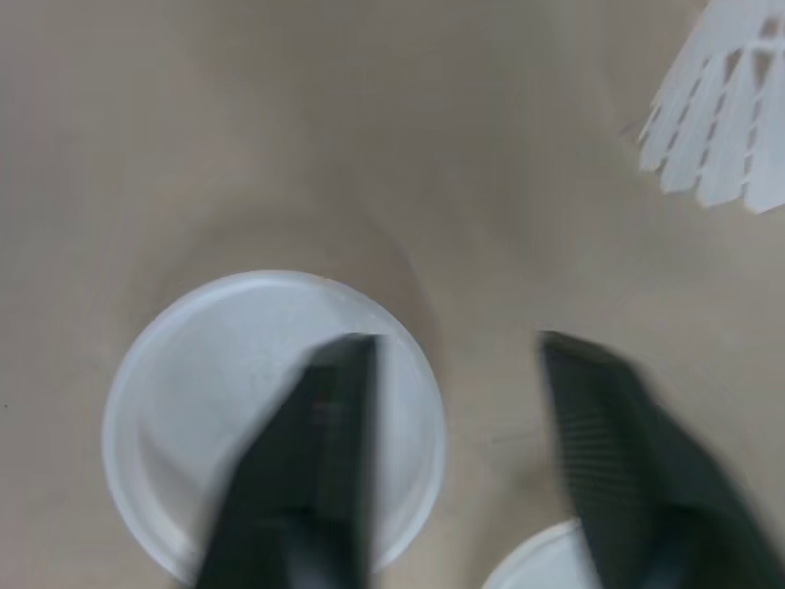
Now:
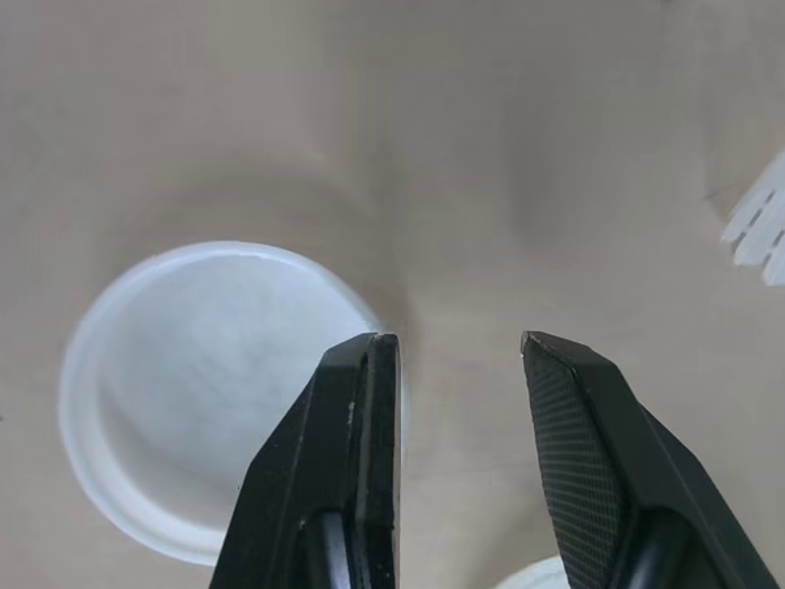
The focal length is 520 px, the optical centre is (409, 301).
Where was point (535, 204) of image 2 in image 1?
[453, 174]
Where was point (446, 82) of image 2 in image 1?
[339, 75]
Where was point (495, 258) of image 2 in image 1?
[423, 235]
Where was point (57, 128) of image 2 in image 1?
out of view
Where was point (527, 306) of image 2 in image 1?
[467, 276]
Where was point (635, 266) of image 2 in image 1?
[567, 215]
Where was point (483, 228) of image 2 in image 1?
[405, 208]
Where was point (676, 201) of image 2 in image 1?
[593, 143]
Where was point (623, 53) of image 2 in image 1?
[507, 12]
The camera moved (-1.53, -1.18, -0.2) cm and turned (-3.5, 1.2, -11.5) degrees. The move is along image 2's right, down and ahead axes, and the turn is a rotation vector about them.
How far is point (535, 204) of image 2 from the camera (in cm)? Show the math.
Match in image 1: (453, 174)
Lens distortion: small
Without the rotation = (453, 174) rotated by (3.5, -1.2, 11.5) degrees = (471, 151)
Parallax in x = 471 - 535 = -64 px
Pixels from centre = 471 - 409 = 62 px
Depth = (focal length × move right - pixels from centre × move ahead) / parallax = (520 × (-1.53) - 62 × (-0.2)) / (-64) = (-795.6 - (-12.4)) / (-64) = -783.2 / (-64) = 12.2 cm
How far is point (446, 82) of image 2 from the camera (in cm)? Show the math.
Match in image 1: (339, 75)
Lens distortion: small
Without the rotation = (339, 75) rotated by (3.5, -1.2, 11.5) degrees = (377, 25)
Parallax in x = 377 - 446 = -69 px
Pixels from centre = 377 - 409 = -32 px
Depth = (focal length × move right - pixels from centre × move ahead) / parallax = (520 × (-1.53) - (-32) × (-0.2)) / (-69) = (-795.6 - 6.4) / (-69) = -802 / (-69) = 11.6 cm
